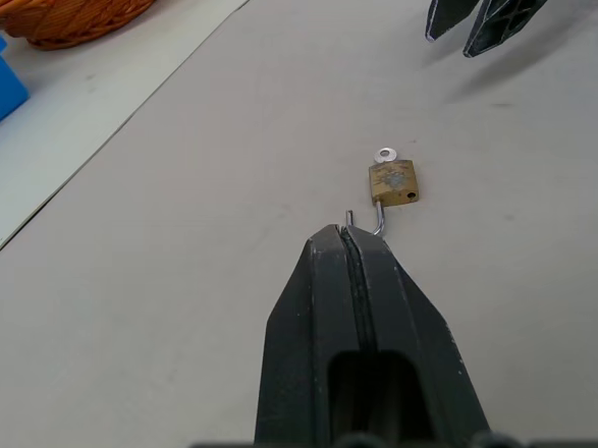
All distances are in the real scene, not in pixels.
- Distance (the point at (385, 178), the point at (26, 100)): 0.42 meters
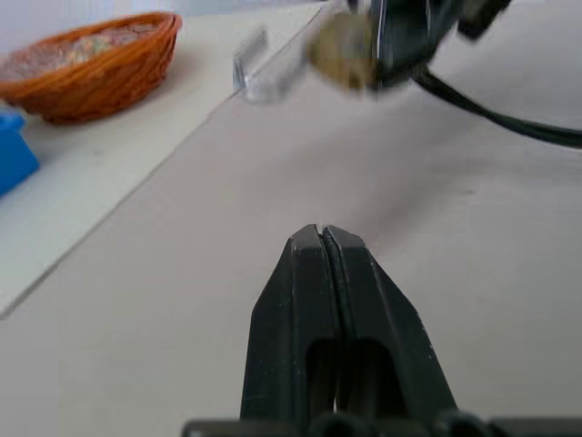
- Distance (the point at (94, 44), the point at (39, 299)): 0.42 meters
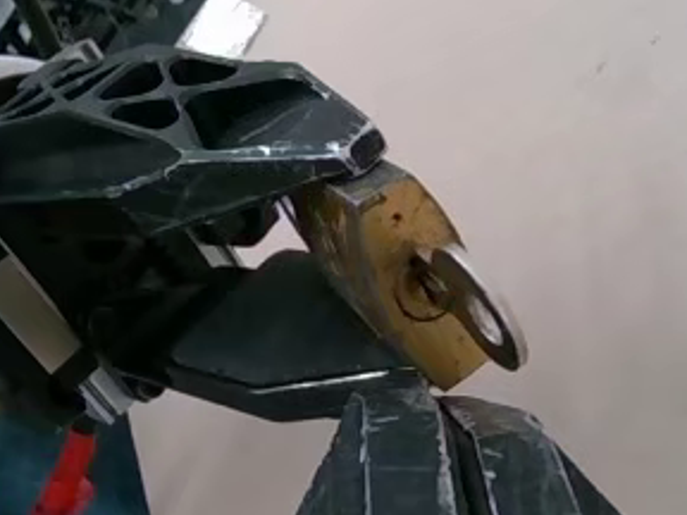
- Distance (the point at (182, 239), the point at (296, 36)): 0.35 meters
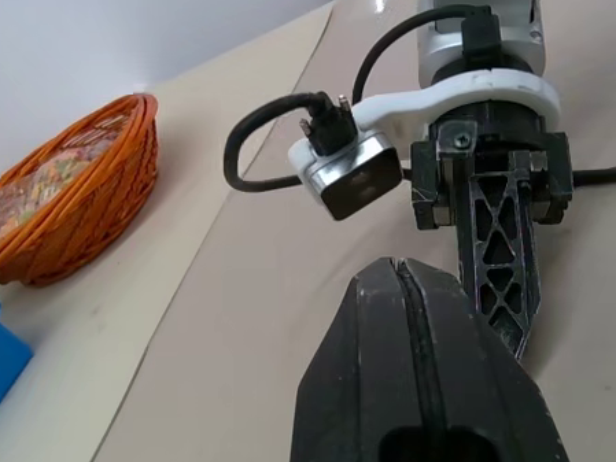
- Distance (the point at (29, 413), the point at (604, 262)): 0.42 meters
